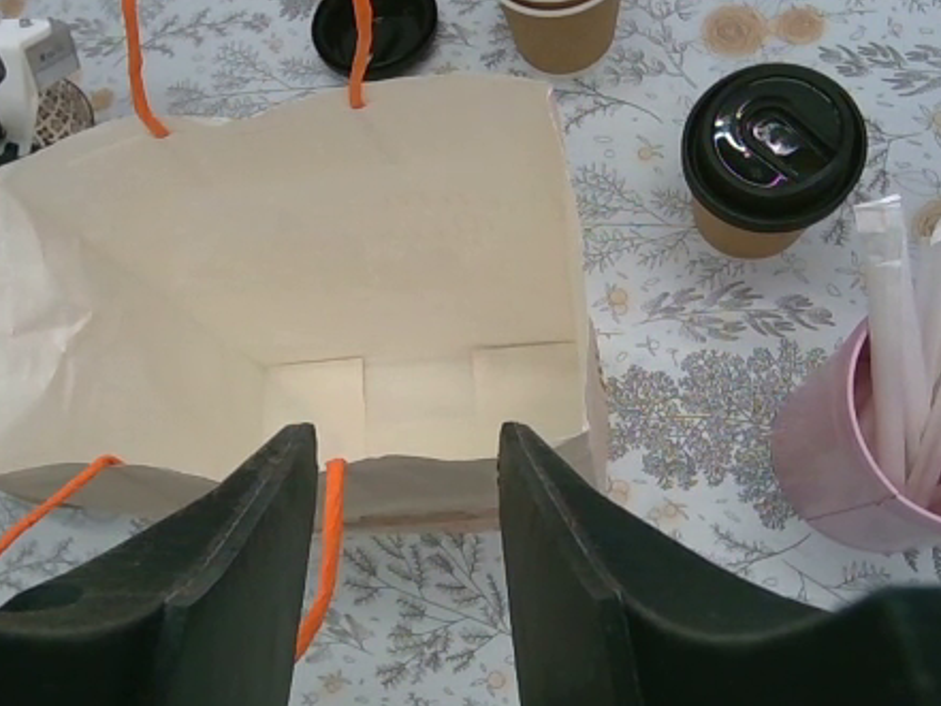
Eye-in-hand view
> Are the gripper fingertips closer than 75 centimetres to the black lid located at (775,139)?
Yes.
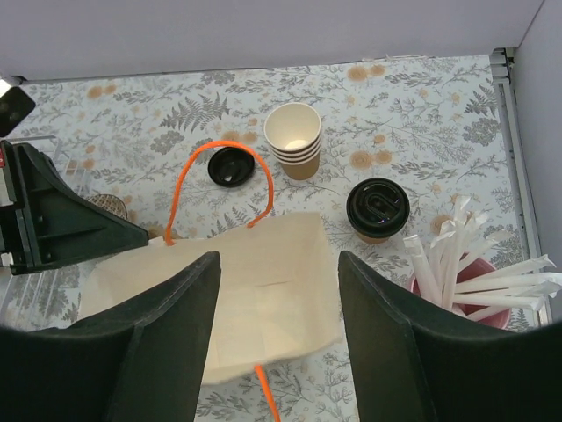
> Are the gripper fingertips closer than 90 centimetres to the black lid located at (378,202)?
Yes.
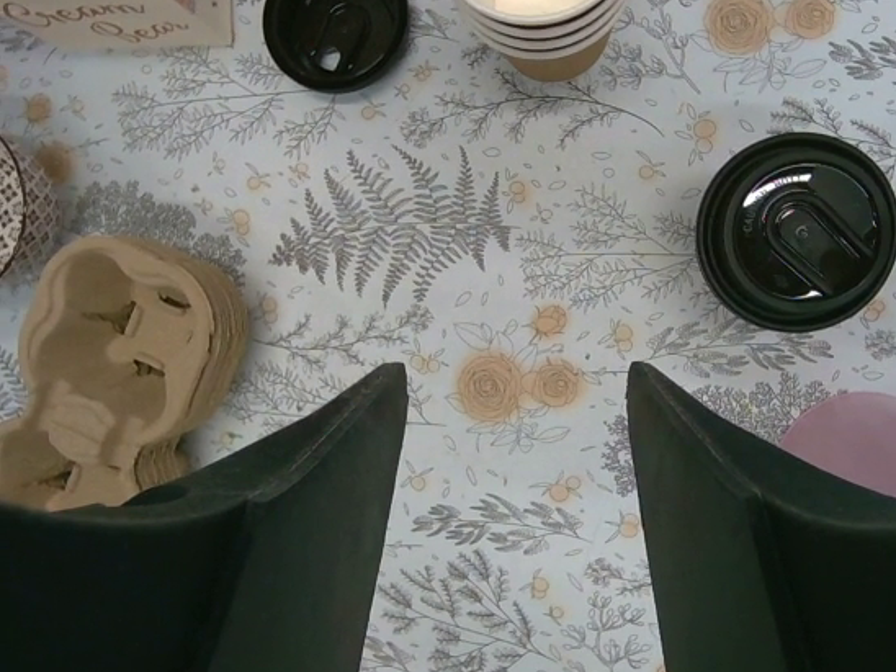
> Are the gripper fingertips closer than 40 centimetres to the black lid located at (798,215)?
Yes.
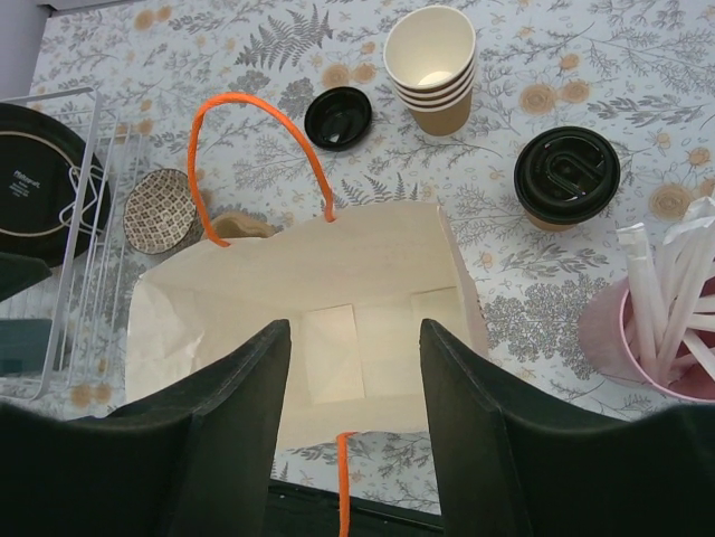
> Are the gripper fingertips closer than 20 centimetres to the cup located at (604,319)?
No.
